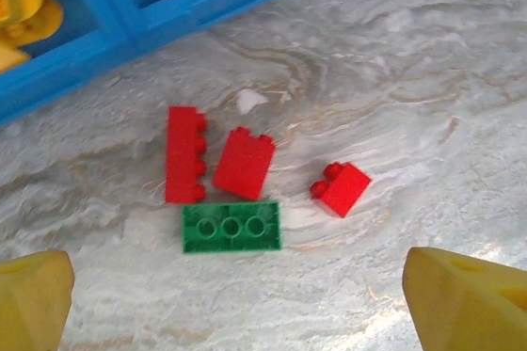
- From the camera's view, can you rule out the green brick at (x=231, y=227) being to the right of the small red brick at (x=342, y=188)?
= yes
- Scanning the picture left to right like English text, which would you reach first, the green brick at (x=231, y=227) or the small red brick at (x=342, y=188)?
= the green brick
